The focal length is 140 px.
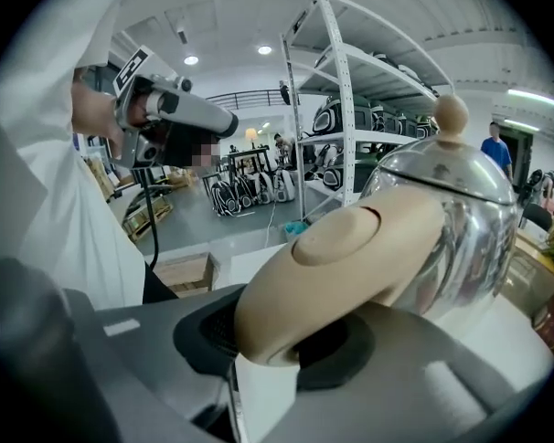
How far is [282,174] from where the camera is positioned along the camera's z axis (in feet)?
5.766

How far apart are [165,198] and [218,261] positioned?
2.060m

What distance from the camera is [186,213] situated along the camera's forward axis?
2.044 metres

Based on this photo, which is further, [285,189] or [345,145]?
[285,189]

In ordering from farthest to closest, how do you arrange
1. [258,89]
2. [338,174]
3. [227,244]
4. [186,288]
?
1. [258,89]
2. [227,244]
3. [186,288]
4. [338,174]

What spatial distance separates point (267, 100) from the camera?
16.912 feet

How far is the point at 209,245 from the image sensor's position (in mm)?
1208

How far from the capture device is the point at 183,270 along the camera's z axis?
3.387ft

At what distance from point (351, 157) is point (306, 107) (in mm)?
6615

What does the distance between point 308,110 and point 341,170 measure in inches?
249.88

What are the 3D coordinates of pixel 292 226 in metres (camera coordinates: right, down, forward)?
(0.151, 0.043, 1.303)

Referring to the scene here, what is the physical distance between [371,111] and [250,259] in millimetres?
1025

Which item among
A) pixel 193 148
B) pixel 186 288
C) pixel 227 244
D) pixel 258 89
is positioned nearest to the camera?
pixel 193 148

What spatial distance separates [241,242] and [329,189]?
2.879 ft

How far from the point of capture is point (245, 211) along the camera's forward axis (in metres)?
1.726

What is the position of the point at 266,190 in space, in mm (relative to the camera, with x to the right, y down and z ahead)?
(-139, -411, 1797)

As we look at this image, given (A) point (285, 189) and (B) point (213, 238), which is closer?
(B) point (213, 238)

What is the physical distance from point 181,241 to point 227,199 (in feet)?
2.347

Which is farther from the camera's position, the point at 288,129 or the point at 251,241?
the point at 288,129

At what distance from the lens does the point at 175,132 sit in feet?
0.421

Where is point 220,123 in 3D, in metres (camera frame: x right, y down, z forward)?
(-0.054, -0.093, 0.110)

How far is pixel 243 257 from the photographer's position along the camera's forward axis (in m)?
0.303

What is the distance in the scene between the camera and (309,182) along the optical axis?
3.838 feet
